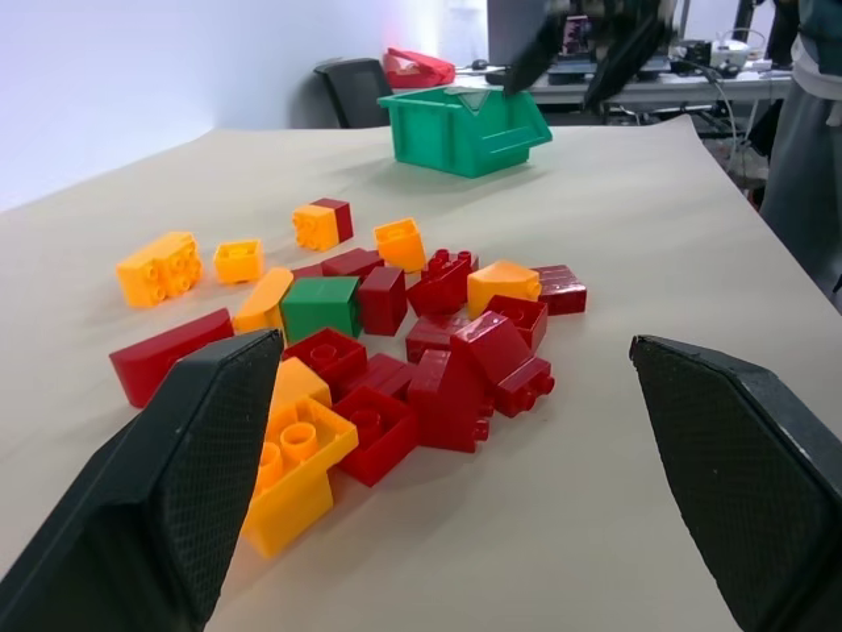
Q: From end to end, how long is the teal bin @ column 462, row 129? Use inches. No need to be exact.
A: 7 inches.
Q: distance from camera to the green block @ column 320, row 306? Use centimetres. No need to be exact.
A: 27 centimetres.
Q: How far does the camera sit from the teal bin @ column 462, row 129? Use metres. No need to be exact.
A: 0.54 metres.
